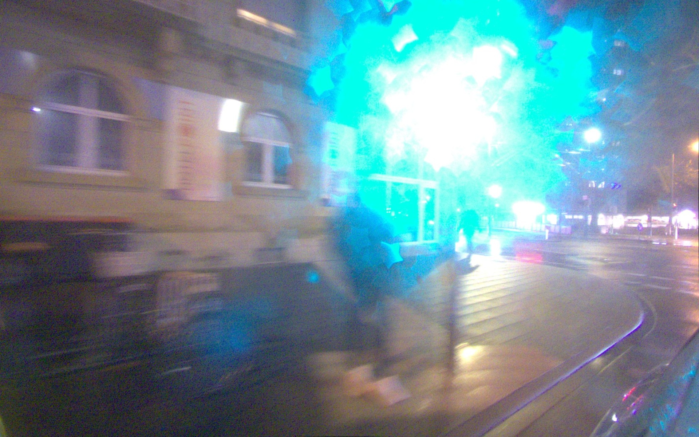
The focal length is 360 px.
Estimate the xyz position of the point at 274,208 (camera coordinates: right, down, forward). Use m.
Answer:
(-1.70, -0.12, 8.73)

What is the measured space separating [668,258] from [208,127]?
55.3ft

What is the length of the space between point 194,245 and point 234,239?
873 millimetres

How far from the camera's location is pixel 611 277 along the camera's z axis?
9.46 meters

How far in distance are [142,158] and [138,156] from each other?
0.08 metres

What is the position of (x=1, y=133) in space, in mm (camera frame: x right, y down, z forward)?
(-5405, -1226, 5694)

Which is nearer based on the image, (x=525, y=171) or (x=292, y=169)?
(x=292, y=169)

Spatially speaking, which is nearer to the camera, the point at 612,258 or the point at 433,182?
the point at 433,182

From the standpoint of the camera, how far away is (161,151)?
23.5 ft

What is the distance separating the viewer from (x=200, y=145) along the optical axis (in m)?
7.63

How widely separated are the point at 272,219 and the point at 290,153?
1.73 meters

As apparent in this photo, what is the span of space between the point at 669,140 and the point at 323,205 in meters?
57.0

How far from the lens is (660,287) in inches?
322

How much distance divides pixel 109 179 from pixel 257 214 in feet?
9.77

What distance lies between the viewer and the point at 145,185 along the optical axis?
6.94 metres

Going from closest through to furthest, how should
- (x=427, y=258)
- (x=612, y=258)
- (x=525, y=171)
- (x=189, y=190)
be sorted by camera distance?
1. (x=189, y=190)
2. (x=427, y=258)
3. (x=612, y=258)
4. (x=525, y=171)

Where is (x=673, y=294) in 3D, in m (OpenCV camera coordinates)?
(6.76, 1.58, 7.44)

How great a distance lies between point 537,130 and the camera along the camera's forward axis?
66.5 m

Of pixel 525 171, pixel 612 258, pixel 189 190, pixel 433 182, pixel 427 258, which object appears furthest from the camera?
pixel 525 171

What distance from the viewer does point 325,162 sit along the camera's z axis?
9.70 meters

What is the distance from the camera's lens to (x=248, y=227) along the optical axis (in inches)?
328

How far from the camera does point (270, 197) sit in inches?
341
